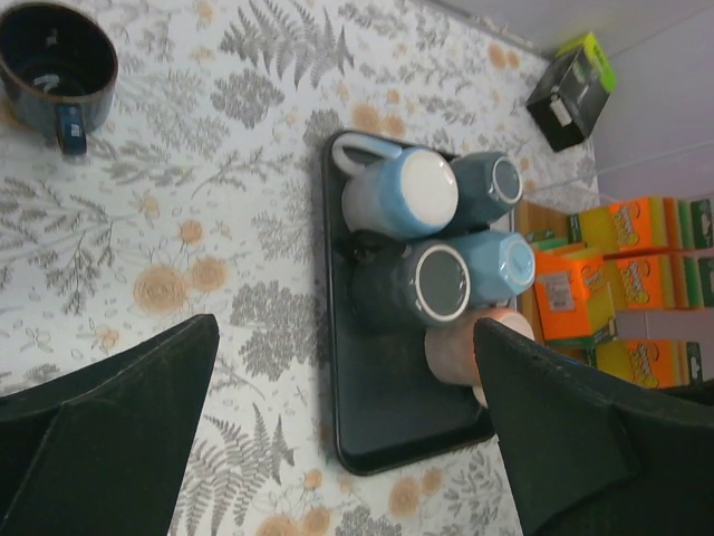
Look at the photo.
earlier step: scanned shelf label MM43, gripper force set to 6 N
Between the dark navy mug near x=56, y=67 and pixel x=617, y=67, which is nearer the lens?
The dark navy mug near x=56, y=67
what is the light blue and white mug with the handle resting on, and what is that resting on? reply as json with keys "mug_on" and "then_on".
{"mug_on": "black tray", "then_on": "floral tablecloth"}
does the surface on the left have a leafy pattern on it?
yes, it has leaves and flowers printed all over it.
which of the tray near x=335, y=369 and the black box near x=569, y=83 does the camera see from farther away
The black box
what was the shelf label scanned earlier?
it was MM43
Find the distance between pixel x=619, y=168 and the camera. [mm] No need to be exact. Spell it out.
Seven hundred forty-six millimetres
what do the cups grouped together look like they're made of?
they look like they're made of glazed ceramic.
